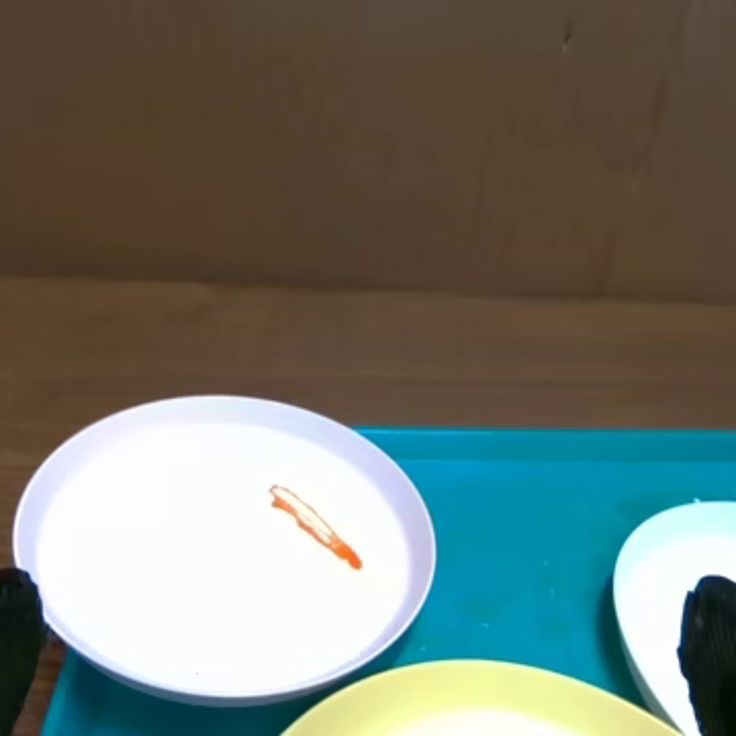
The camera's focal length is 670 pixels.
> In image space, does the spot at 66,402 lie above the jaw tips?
yes
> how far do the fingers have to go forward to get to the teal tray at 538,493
238 millimeters
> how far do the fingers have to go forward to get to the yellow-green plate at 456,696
97 millimeters
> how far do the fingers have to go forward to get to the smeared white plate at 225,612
137 millimeters
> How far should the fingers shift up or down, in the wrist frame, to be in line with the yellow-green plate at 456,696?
145 millimeters down
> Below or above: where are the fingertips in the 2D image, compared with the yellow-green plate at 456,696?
above
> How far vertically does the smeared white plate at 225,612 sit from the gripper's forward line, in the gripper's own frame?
145 millimeters down
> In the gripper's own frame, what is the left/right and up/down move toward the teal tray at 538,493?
100 millimeters to the right; 157 millimeters down
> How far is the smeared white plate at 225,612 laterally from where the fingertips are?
58 millimeters to the left
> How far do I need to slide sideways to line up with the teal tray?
100 millimeters to the right
